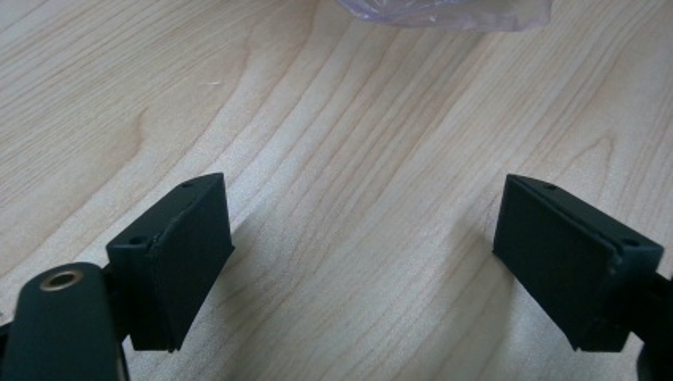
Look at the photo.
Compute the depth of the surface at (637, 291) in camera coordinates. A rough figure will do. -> 0.06 m
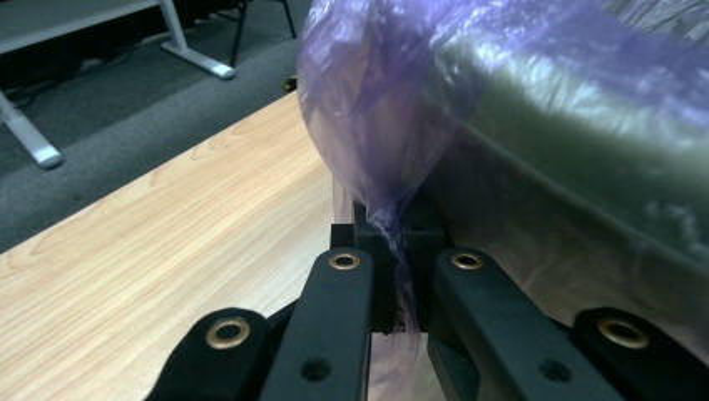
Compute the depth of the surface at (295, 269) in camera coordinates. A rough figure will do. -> 0.25 m
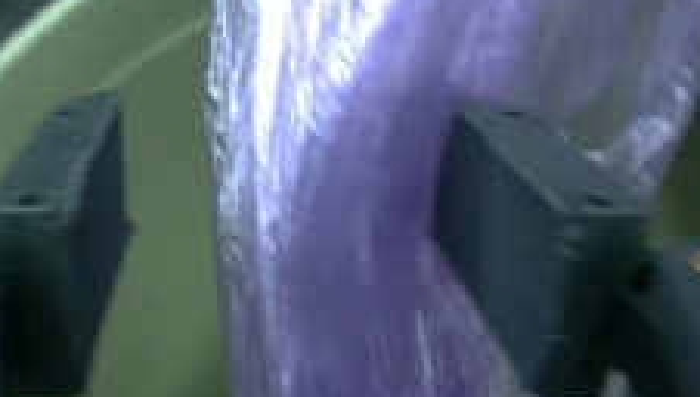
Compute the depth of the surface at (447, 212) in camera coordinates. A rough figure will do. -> 0.10 m
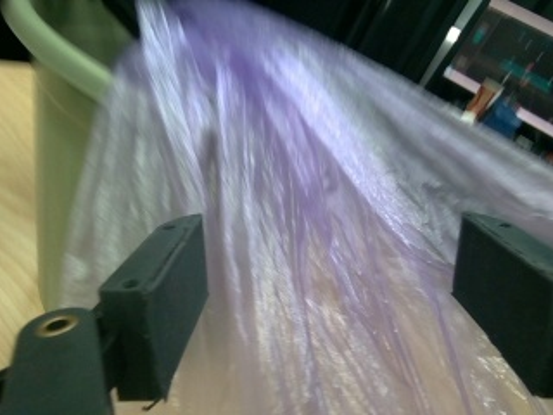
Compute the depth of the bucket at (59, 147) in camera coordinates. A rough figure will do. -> 0.18 m
